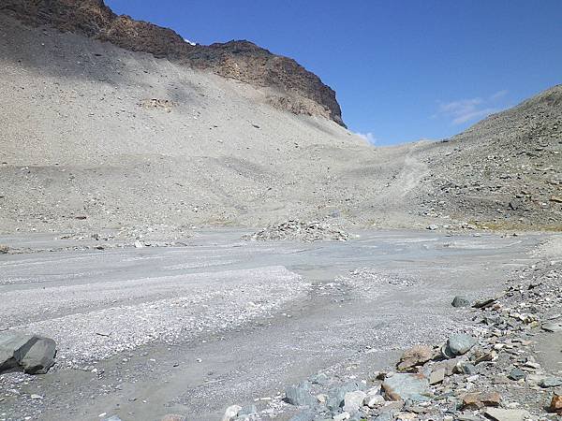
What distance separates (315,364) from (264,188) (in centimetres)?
4674

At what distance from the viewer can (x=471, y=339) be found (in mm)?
7051

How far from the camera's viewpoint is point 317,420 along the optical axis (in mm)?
5078

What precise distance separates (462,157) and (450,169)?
12.4 feet

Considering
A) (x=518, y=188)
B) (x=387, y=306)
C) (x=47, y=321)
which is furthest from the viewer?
(x=518, y=188)

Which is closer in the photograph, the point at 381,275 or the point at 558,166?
the point at 381,275

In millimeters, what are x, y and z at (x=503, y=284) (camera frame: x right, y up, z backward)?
(7651, -2561, -13789)

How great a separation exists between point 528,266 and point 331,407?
586 inches

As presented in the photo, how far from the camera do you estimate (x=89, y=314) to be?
1020 cm

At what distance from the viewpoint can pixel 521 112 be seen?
55875mm

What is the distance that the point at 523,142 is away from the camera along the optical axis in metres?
46.7

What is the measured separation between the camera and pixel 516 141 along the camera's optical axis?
47594 millimetres

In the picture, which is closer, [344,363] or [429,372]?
[429,372]

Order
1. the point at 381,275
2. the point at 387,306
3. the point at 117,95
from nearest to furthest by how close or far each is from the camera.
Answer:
the point at 387,306
the point at 381,275
the point at 117,95

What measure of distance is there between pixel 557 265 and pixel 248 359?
438 inches

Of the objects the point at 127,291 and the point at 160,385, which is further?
the point at 127,291

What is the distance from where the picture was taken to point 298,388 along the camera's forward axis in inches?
248

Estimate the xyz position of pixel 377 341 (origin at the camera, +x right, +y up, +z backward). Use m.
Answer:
(2.11, -2.89, -8.80)

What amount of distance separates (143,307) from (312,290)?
5.75 meters

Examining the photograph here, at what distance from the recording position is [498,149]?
47.9 metres

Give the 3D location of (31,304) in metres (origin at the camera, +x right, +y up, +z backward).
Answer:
(-6.96, -2.62, -11.17)

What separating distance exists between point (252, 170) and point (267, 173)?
2.25m

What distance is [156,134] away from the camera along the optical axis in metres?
61.3
